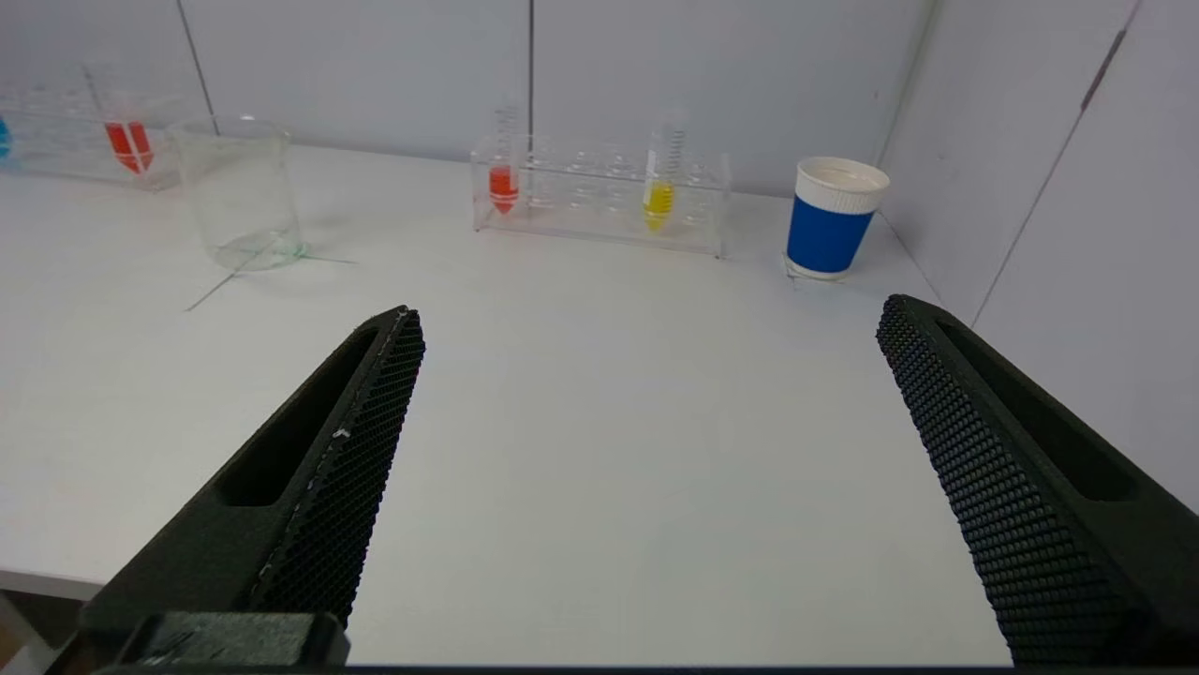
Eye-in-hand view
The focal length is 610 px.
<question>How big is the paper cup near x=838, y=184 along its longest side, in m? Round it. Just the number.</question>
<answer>0.11</answer>
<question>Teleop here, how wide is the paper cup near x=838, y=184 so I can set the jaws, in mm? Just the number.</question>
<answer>61</answer>
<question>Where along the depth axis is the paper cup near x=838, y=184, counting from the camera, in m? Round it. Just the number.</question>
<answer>0.55</answer>
